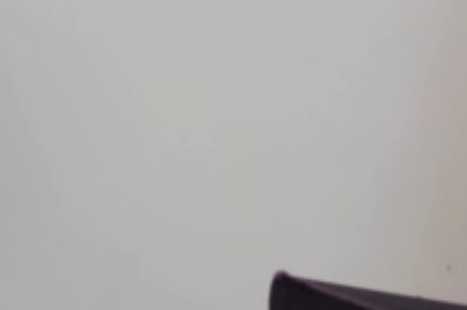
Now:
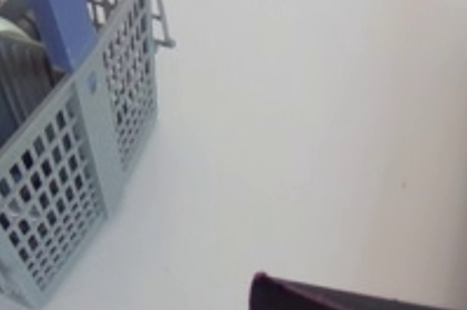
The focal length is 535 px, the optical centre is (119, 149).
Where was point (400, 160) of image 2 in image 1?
[447, 230]
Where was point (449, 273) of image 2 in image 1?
out of view
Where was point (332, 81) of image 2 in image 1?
[372, 113]
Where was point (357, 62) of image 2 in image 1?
[403, 88]
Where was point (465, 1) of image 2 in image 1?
out of view
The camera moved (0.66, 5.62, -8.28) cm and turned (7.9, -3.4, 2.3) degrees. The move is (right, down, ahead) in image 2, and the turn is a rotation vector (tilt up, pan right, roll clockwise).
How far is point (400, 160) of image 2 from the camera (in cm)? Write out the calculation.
In image 1: (447, 230)
Lens distortion: too large to triangulate
Depth by eye ≈ 29.1 cm
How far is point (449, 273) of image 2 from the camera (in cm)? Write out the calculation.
In image 1: out of view, so can't triangulate
Depth by eye ≈ 24.6 cm
